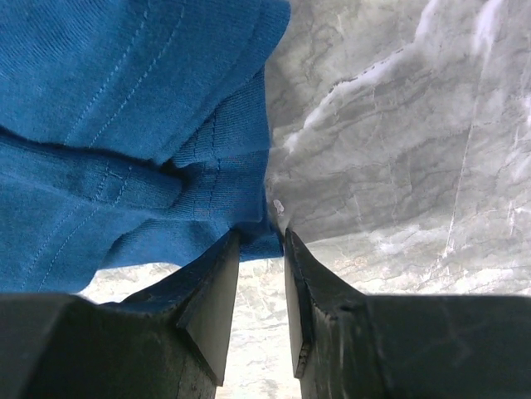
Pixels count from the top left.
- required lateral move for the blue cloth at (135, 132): Left.
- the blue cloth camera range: 92 millimeters.
